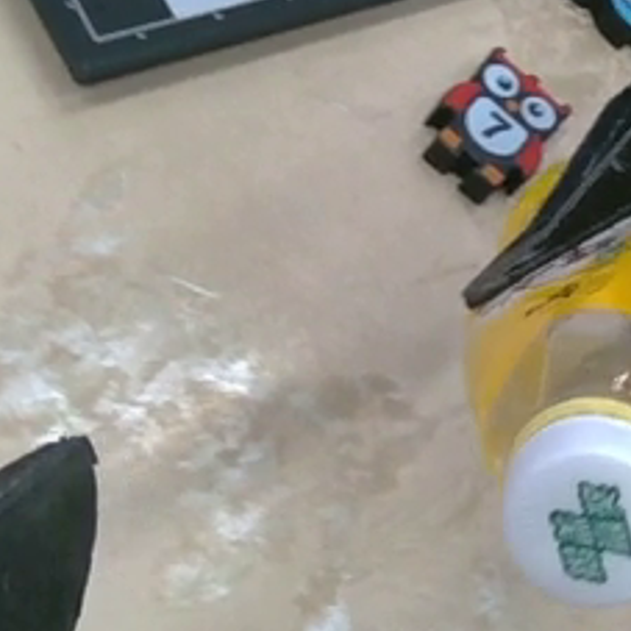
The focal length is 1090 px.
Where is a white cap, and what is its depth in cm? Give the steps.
Position in the image: (593, 482)
Endpoints: (593, 415), (593, 604)
Span in pixels = 604 - 415 = 189 px
Actual span: about 3.1 cm
Distance = focal length * actual span / span in pixels = 1090 * 3.1 / 189 = 17.9 cm
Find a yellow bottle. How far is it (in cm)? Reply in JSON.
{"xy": [599, 359], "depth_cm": 20.0}
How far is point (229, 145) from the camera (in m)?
0.46
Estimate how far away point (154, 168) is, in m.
0.44
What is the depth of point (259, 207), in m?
0.45
